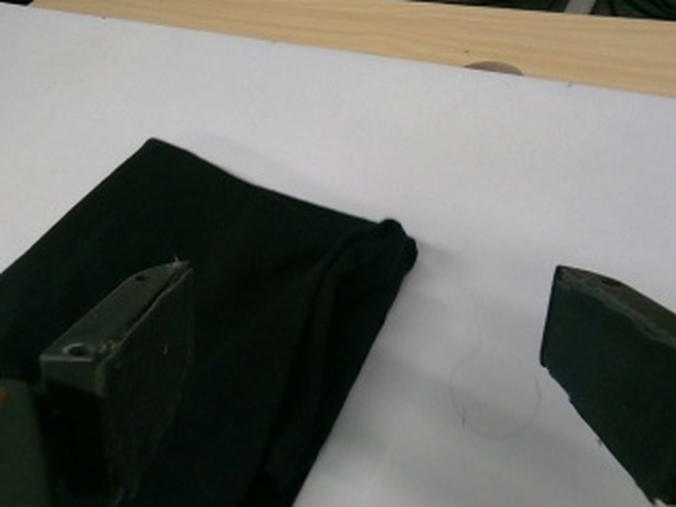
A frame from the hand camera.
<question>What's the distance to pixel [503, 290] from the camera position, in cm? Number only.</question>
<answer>18.9</answer>
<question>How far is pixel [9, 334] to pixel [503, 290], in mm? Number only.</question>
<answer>232</answer>
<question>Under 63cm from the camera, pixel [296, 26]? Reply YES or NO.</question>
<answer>YES</answer>
